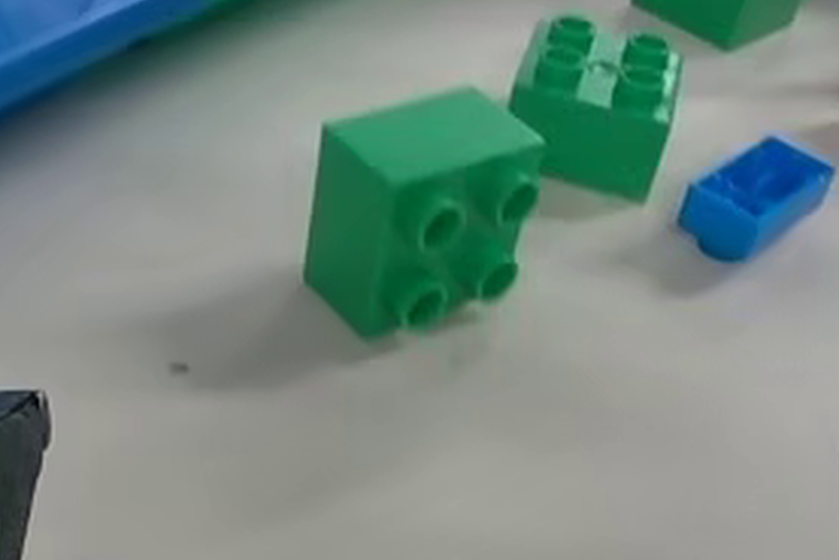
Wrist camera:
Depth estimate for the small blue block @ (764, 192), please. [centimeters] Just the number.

23.0

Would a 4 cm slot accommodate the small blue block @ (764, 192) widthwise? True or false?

true

